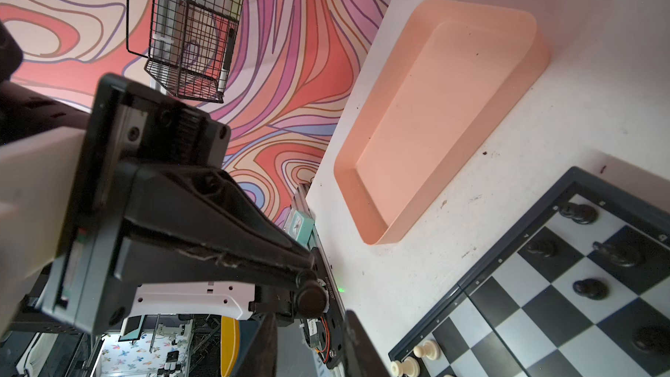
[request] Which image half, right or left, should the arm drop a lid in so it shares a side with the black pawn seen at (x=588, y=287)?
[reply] Right
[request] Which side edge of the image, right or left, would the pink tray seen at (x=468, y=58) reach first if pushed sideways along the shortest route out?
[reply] Right
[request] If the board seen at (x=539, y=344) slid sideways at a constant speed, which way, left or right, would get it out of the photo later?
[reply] Left
